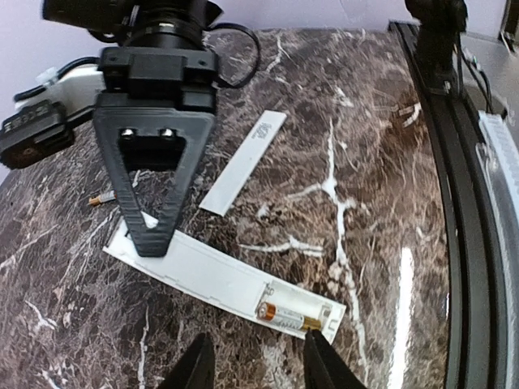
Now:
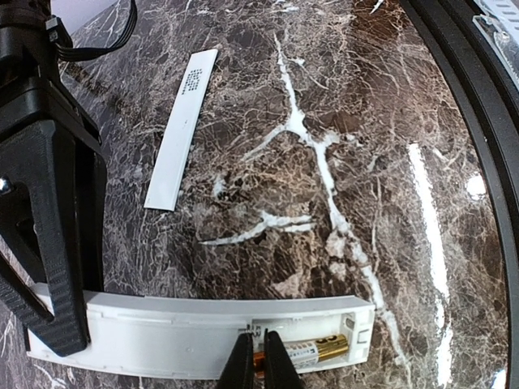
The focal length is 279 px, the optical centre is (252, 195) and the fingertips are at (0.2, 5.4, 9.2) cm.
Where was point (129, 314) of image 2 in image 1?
[202, 246]
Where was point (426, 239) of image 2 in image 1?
[397, 283]
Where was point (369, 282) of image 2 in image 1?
[352, 300]
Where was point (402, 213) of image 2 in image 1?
[385, 262]
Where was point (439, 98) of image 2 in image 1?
[431, 197]
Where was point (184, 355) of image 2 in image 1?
[223, 286]
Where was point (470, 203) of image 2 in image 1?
[433, 268]
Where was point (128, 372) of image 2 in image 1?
[179, 286]
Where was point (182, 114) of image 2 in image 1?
[248, 152]
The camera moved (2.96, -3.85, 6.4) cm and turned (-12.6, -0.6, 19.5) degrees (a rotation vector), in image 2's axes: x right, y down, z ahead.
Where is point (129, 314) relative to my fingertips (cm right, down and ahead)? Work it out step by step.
Same point in image 1: (202, 246)
Lens distortion: too large to triangulate
Estimated depth ~ 8.7 cm
Right of the camera ~ -4.4 cm
Down from the camera ~ 4.2 cm
Offset = (right, down, depth) - fingertips = (-4.4, 4.2, 8.7) - (0.2, 5.4, 9.2) = (-4.6, -1.2, -0.5) cm
Would the fingertips close on that exact spot? maybe
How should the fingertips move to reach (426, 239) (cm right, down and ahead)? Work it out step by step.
Same point in image 1: (397, 283)
Lens distortion: large, but it mostly cancels out here
Without the rotation = (397, 283) rotated by (12.6, 0.6, -19.5) degrees = (408, 168)
Shift in y = 168 - 239 = -71 px
Pixels from centre = 168 - 195 = -27 px
Depth = (focal length * move down - pixels from centre * move ahead) / shift = (279 * (-3.85) - (-27) * 6.4) / (-71) = (-1074.15 - (-172.8)) / (-71) = -901.35 / (-71) = 12.7 cm
Right of the camera ~ 9.2 cm
Down from the camera ~ 2.3 cm
Offset = (right, down, depth) - fingertips = (9.2, 2.3, 12.7) - (0.2, 5.4, 9.2) = (9.0, -3.1, 3.5) cm
Would the fingertips close on that exact spot? no
